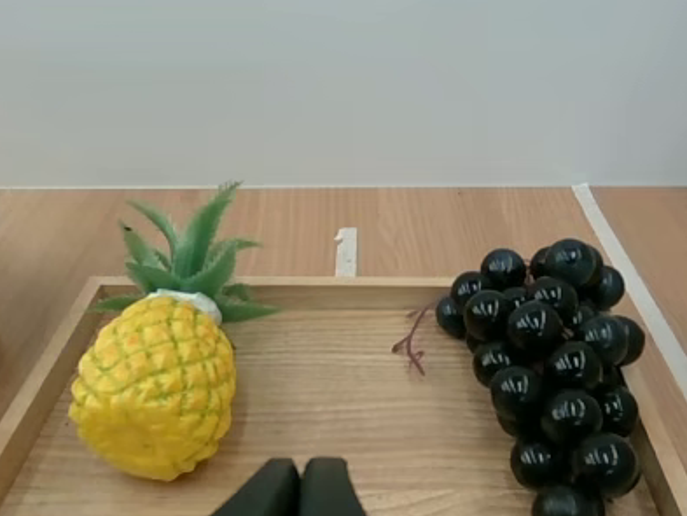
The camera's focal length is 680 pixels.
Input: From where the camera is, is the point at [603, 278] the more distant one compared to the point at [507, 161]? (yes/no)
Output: no
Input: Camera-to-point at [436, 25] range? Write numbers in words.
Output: four hundred twenty-seven millimetres
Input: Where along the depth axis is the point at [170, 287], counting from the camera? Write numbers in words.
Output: two hundred ninety-one millimetres
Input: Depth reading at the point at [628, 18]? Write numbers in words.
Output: four hundred nineteen millimetres
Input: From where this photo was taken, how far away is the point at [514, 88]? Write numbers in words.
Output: four hundred forty-seven millimetres
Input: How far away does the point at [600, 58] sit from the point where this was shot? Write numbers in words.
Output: four hundred thirty-three millimetres
